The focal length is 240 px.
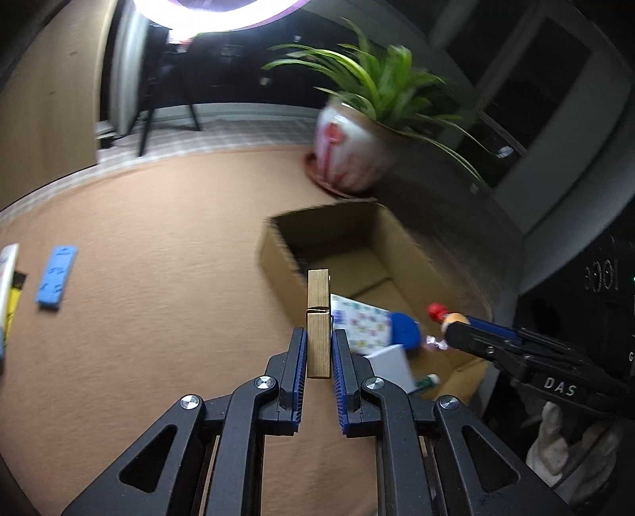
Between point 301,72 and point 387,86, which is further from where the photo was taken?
point 301,72

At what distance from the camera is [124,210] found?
230mm

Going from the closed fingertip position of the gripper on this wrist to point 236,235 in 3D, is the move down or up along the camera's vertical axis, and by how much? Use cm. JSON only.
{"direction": "up", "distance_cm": 7.5}

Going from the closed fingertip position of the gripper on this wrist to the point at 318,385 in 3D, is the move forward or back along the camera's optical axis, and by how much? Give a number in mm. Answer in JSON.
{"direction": "forward", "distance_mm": 83}

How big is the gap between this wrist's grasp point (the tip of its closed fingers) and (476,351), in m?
0.110

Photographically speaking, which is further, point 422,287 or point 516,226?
point 516,226

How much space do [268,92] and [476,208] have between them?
0.818 m

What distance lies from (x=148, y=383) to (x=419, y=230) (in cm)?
49.1

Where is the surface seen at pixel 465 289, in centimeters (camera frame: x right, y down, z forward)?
(28.2, 3.7, 40.8)

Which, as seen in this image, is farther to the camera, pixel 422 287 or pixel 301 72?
pixel 301 72

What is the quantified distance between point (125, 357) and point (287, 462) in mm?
167

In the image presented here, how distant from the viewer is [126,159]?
0.278 m

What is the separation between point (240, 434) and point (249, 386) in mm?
23

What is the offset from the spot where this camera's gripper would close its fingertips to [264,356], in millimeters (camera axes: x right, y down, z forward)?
(-49, 45, 81)

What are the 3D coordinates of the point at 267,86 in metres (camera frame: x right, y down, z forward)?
(-0.131, -0.470, 0.485)

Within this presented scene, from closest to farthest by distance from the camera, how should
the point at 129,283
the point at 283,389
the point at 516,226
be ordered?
1. the point at 283,389
2. the point at 129,283
3. the point at 516,226

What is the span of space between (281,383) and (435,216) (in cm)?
57.1

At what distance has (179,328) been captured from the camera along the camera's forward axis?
0.193 m

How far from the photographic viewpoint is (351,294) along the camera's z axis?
28.5cm

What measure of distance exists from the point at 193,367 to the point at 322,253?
198mm

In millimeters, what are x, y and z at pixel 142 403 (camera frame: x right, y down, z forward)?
(-146, 111, 140)

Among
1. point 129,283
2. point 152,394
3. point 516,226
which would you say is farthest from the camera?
point 516,226

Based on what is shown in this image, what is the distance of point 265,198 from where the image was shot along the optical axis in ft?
1.100

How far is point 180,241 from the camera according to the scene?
0.796 ft

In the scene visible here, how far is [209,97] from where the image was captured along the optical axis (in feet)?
1.377

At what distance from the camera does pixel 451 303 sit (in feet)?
0.886

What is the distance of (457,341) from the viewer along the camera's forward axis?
0.489ft
